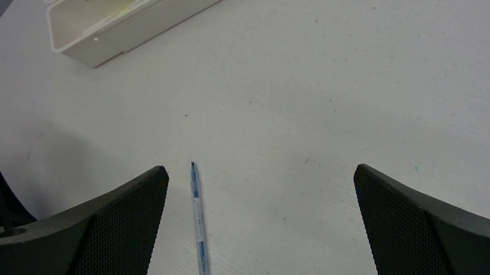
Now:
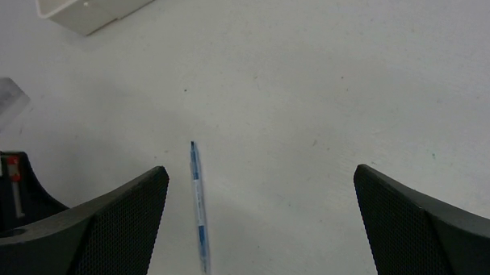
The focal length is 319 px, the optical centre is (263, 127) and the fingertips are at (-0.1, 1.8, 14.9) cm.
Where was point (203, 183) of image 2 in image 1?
[203, 201]
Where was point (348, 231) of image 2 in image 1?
[340, 242]
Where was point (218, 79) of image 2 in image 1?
[216, 104]
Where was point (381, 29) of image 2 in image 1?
[363, 56]
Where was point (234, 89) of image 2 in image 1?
[231, 114]
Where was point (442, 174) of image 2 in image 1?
[425, 185]
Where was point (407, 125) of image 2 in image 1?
[390, 141]
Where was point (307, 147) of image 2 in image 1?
[299, 164]
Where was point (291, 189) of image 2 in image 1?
[286, 204]
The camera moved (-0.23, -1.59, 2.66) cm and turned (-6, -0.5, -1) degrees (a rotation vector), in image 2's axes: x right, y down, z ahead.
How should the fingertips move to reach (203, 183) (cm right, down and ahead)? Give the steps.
Match in image 1: (203, 201)
Lens distortion: small
Corrected for the turn = (203, 201) rotated by (6, 0.5, 1) degrees = (206, 165)
Parallax in y = 165 - 183 = -18 px
Pixels from centre = 165 - 127 = 38 px
Depth = (focal length · move down - pixels from centre · move ahead) / parallax = (319 · (-1.59) - 38 · 2.66) / (-18) = (-507.21 - 101.08) / (-18) = -608.29 / (-18) = 33.8 cm
Right of the camera = (x - centre x) · depth / focal length = (203 - 263) · 33.8 / 319 = -6.4 cm
Down from the camera = (y - centre y) · depth / focal length = (183 - 127) · 33.8 / 319 = 5.9 cm
From the fingertips = (right, down, depth) - fingertips = (-6.4, 5.9, 33.8) - (-0.1, 1.8, 14.9) = (-6.3, 4.1, 18.9) cm
Between the fingers? no
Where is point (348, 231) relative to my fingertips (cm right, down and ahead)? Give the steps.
Match in image 1: (340, 242)
Lens distortion: small
Corrected for the turn = (340, 242) rotated by (6, 0.5, 1) degrees = (339, 207)
Parallax in y = 207 - 231 = -24 px
Pixels from centre = 207 - 127 = 80 px
Depth = (focal length · move down - pixels from centre · move ahead) / parallax = (319 · (-1.59) - 80 · 2.66) / (-24) = (-507.21 - 212.8) / (-24) = -720.01 / (-24) = 30.0 cm
Right of the camera = (x - centre x) · depth / focal length = (348 - 263) · 30.0 / 319 = 8.0 cm
Down from the camera = (y - centre y) · depth / focal length = (231 - 127) · 30.0 / 319 = 9.8 cm
From the fingertips = (right, down, depth) - fingertips = (8.0, 9.8, 30.0) - (-0.1, 1.8, 14.9) = (8.1, 8.0, 15.1) cm
Between the fingers? no
